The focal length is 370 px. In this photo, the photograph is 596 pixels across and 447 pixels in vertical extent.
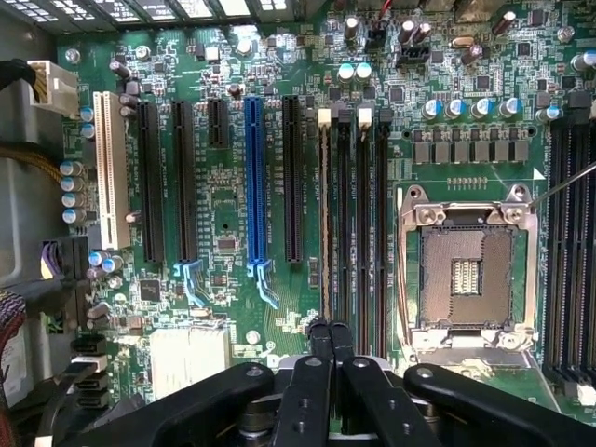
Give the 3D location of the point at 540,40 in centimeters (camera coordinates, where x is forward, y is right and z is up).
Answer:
(19.3, 13.0, 10.0)

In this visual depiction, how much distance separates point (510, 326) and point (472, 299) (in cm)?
2.6

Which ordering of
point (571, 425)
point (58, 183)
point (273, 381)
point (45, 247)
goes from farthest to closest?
1. point (58, 183)
2. point (45, 247)
3. point (273, 381)
4. point (571, 425)

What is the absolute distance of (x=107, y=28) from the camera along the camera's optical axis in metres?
0.204

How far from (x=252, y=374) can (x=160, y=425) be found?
0.029 metres

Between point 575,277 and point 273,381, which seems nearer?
point 273,381

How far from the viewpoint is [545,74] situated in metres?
0.194

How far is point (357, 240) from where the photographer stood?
205mm

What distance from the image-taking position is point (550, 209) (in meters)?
0.198

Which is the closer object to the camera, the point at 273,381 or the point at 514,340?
the point at 273,381

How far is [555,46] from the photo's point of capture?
193mm

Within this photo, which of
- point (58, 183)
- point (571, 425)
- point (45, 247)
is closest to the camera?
point (571, 425)

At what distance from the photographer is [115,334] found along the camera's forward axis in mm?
222

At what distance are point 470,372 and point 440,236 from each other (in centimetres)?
8.1

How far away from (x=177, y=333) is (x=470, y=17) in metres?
0.235

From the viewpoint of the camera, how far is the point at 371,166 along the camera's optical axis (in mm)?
202

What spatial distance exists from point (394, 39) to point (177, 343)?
0.681 feet

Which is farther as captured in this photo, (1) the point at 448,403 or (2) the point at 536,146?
(2) the point at 536,146

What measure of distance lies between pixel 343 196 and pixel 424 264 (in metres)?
0.059

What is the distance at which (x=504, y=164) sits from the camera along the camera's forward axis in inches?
7.82

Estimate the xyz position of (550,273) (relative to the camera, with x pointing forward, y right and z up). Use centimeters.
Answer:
(20.0, 13.9, -2.5)

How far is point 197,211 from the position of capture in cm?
21.3

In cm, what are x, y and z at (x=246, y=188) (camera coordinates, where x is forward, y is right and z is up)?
(21.0, -2.9, 2.2)
